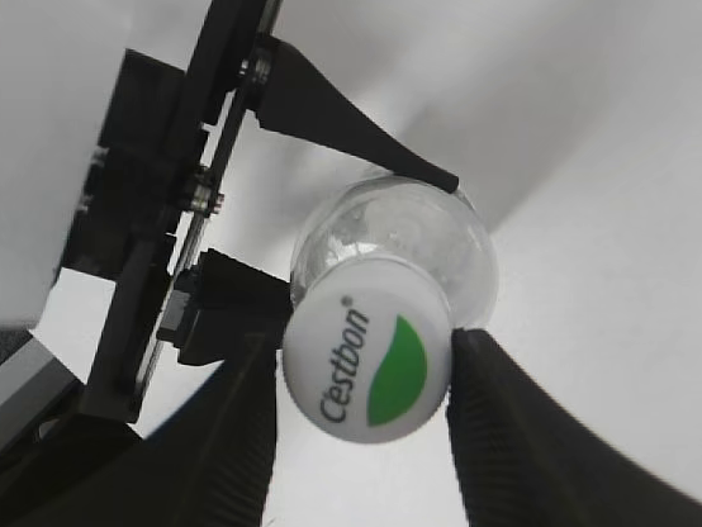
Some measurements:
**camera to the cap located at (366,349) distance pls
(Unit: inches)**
4.4 inches

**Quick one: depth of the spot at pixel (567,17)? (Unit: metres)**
0.256 metres

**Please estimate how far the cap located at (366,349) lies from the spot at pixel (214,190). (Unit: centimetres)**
7.7 centimetres

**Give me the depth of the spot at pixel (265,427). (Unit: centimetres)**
11.1 centimetres

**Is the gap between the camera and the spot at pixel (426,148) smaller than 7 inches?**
No

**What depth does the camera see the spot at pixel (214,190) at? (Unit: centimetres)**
16.8 centimetres

